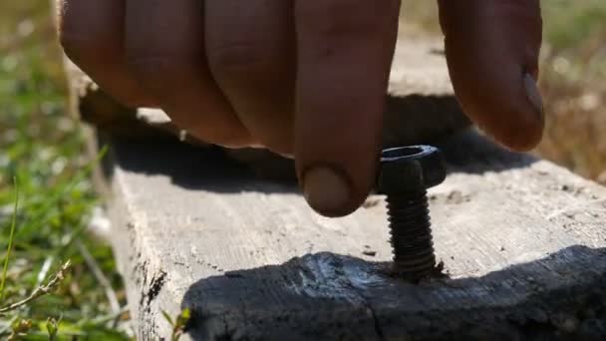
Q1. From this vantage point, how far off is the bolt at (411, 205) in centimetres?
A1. 27.9cm

